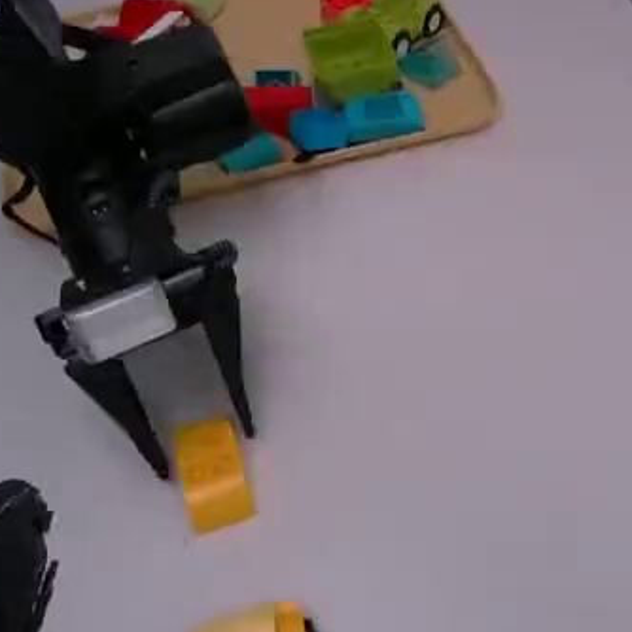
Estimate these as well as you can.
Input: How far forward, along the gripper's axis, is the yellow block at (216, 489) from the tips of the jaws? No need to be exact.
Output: 213 millimeters.
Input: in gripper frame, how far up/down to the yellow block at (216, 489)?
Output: Down by 201 millimeters.
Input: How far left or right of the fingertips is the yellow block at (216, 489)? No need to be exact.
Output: Left by 93 millimeters.
